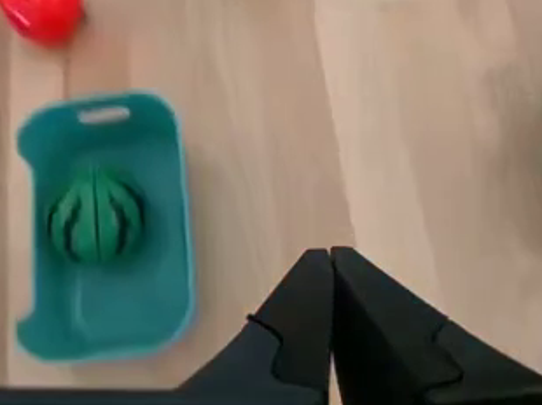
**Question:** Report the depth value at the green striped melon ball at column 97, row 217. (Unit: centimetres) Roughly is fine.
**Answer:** 33

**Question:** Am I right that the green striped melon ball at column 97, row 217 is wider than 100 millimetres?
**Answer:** no

